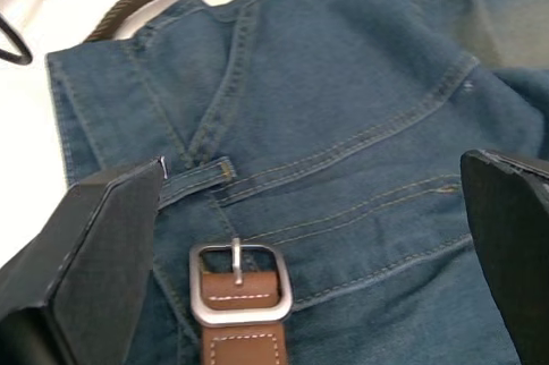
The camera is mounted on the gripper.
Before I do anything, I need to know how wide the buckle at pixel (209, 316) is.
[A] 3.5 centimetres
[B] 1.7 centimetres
A
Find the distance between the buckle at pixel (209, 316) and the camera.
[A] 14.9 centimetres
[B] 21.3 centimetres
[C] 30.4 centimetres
A
